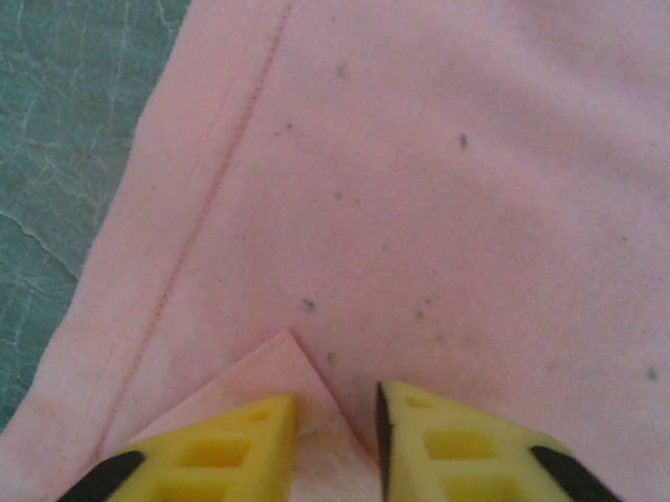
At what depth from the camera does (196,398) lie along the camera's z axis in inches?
4.05

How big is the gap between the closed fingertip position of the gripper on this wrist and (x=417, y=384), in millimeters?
20

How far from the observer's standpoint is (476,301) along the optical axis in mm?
94

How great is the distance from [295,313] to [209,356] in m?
0.025

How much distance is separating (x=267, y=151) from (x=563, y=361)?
0.274 ft

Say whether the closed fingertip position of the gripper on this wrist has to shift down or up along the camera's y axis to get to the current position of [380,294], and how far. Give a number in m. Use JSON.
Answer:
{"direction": "up", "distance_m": 0.025}

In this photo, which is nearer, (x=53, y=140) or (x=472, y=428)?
(x=472, y=428)

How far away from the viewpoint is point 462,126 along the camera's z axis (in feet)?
0.302

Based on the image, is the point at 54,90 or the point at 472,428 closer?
the point at 472,428

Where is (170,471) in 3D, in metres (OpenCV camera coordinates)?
(-0.023, 0.032, 0.060)

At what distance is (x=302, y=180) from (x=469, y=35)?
0.162ft

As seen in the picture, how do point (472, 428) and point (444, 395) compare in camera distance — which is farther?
point (444, 395)

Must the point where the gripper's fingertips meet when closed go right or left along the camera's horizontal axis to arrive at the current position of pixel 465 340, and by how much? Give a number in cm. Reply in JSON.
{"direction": "right", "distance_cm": 3.0}

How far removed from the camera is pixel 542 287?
0.302 feet

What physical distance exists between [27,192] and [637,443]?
159 millimetres

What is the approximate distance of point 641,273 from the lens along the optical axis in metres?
0.089

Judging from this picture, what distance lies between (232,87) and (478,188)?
6.2cm

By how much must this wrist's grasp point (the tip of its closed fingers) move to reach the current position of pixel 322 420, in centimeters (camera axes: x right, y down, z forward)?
(-0.3, 0.6, 0.5)

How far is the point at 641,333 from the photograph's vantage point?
0.090 meters

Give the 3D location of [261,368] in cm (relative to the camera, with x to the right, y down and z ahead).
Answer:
(-1.7, 2.9, 10.1)

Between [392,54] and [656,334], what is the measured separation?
0.280ft

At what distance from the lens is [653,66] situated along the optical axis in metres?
0.087

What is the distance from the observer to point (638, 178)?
0.290 feet

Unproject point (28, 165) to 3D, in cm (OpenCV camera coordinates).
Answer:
(-7.8, -2.2, 10.5)

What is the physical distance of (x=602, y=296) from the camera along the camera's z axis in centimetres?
9.1
